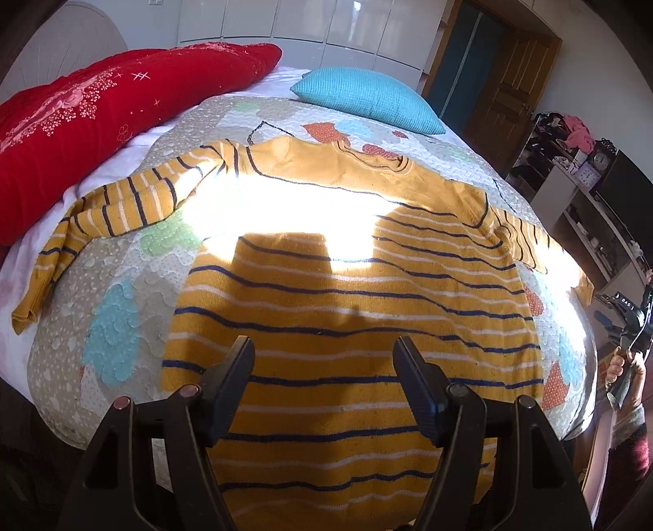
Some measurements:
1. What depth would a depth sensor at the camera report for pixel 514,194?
About 485 millimetres from the camera.
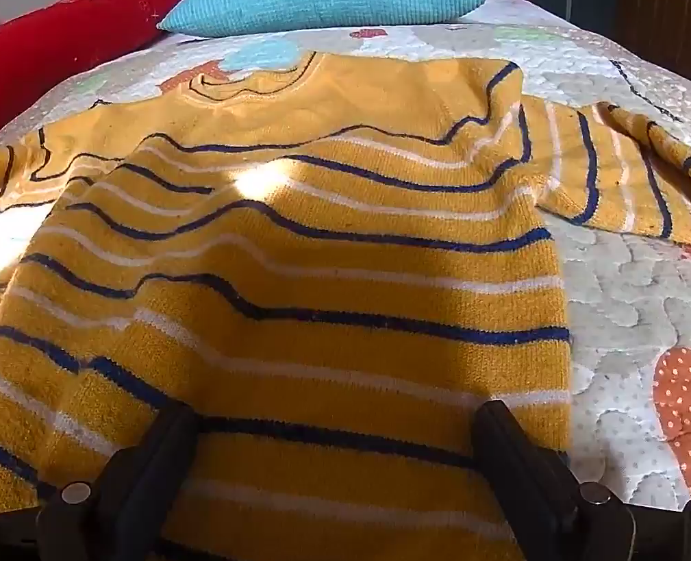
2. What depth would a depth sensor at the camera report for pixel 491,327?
About 127 millimetres from the camera.
